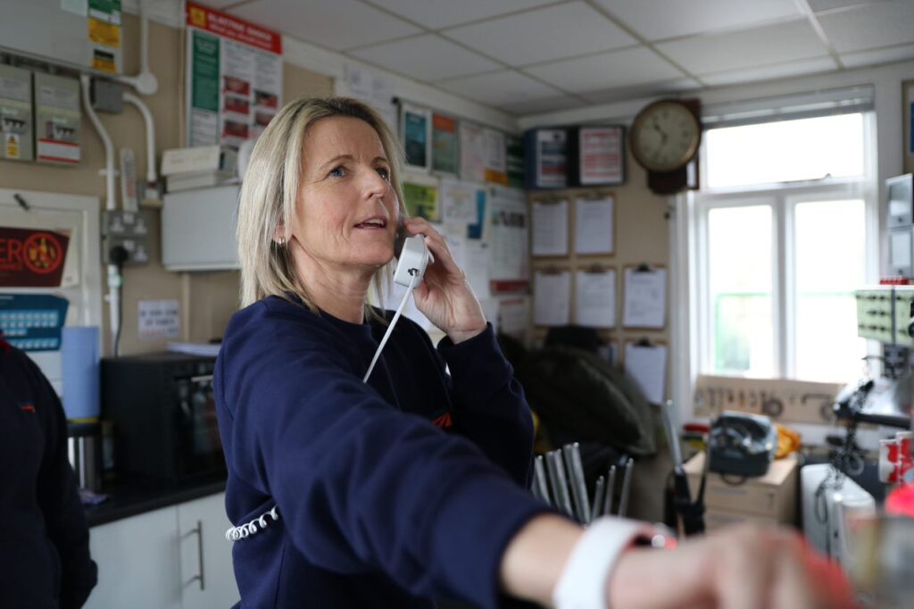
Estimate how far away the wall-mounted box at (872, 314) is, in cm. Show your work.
Opposite edges: (878, 286), (878, 342)
True size: about 15.7 cm
Size in pixels = 342 - 286 = 56 px
Focal length: about 750 px
Depth = focal length * true size / size in pixels = 750 * 15.7 / 56 = 210.3 cm
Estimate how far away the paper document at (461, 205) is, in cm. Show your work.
Opposite edges: (455, 179), (455, 225)
True size: about 25.9 cm
Size in pixels = 225 - 179 = 46 px
Depth = focal length * true size / size in pixels = 750 * 25.9 / 46 = 422.3 cm
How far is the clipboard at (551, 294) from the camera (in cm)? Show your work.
Opposite edges: (551, 269), (551, 326)
True size: about 36.1 cm
Size in pixels = 326 - 269 = 57 px
Depth = focal length * true size / size in pixels = 750 * 36.1 / 57 = 475.0 cm
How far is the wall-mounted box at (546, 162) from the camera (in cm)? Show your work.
Opposite edges: (546, 127), (546, 190)
True size: about 38.5 cm
Size in pixels = 190 - 127 = 63 px
Depth = focal length * true size / size in pixels = 750 * 38.5 / 63 = 458.3 cm
